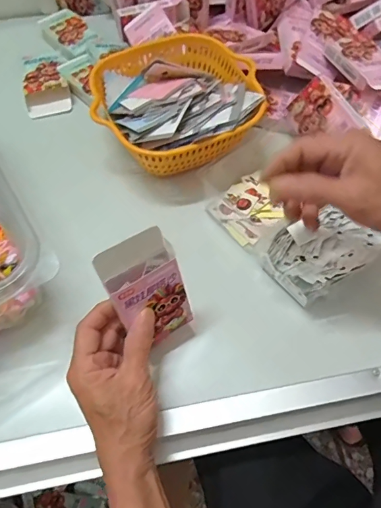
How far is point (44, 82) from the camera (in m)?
0.600
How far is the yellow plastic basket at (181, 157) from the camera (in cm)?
53.5
